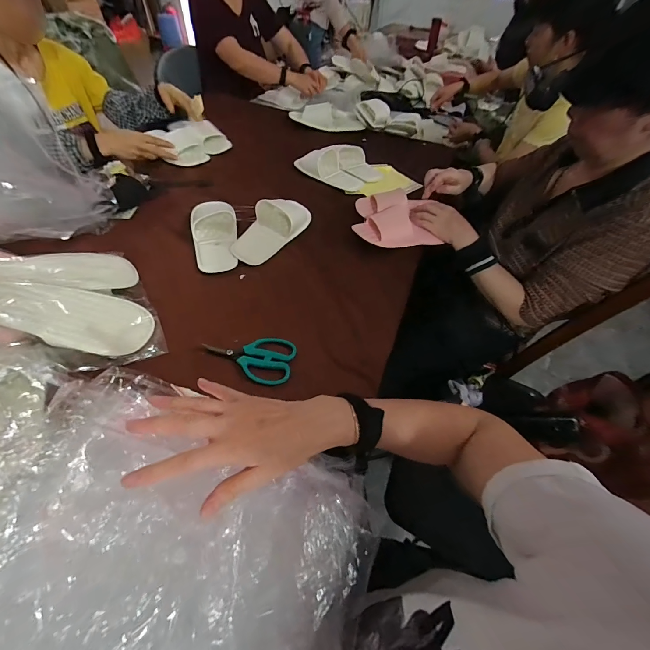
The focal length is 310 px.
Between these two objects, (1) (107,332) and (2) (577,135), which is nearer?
(1) (107,332)

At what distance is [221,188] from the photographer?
809mm

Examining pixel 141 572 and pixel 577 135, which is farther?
pixel 577 135

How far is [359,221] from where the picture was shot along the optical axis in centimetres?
72.3

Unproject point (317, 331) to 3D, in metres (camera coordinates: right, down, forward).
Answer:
(-0.013, 0.011, 0.532)

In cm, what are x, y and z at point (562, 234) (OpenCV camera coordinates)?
(48.9, -18.6, 64.1)

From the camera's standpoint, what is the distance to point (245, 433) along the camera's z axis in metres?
0.289

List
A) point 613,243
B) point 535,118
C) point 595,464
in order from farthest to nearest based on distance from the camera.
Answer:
point 535,118, point 595,464, point 613,243

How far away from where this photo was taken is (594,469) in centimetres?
65.9

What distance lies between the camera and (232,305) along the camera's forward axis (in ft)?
1.829

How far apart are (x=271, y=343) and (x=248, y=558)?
0.288m

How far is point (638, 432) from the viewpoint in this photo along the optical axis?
59.2cm

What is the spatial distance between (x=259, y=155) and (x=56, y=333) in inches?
28.58

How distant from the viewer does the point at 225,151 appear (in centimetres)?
93.5

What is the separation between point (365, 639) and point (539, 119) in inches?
56.23

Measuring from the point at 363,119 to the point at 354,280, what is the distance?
0.785m

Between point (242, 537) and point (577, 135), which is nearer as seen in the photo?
point (242, 537)

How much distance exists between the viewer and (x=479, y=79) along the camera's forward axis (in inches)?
56.80

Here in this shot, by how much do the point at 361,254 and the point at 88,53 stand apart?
198.7 centimetres

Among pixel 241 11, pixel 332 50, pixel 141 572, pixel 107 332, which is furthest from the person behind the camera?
pixel 332 50

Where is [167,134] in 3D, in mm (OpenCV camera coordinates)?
(-456, -550, 900)

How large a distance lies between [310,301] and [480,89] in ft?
4.829

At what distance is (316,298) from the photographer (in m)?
0.572
